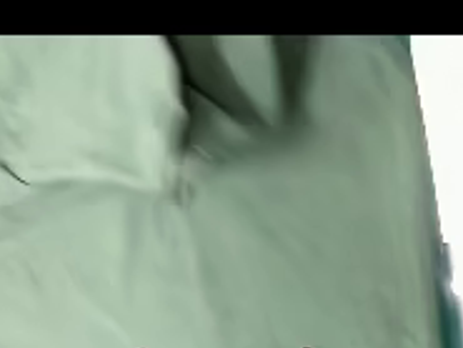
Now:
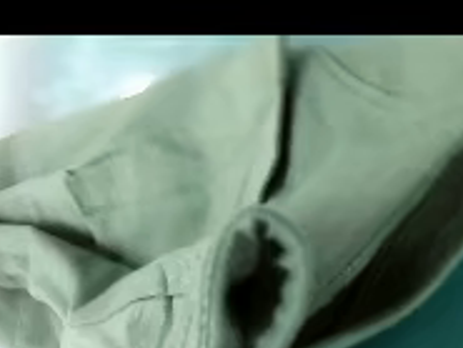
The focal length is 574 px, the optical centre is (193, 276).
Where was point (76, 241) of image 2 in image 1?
out of view
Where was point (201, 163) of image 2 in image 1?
out of view
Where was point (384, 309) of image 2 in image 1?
out of view
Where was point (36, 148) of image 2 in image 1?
out of view
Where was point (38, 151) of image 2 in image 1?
out of view
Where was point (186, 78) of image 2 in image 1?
out of view
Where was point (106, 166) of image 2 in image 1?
out of view
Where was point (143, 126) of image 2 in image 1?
out of view
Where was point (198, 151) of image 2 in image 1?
out of view
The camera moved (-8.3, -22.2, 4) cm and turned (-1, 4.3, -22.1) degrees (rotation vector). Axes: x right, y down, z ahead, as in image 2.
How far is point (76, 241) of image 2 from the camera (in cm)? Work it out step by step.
Match in image 1: out of view, so can't triangulate
Depth ~ 30.2 cm
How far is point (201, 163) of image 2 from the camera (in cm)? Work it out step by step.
Match in image 1: out of view, so can't triangulate
Depth ~ 24.9 cm
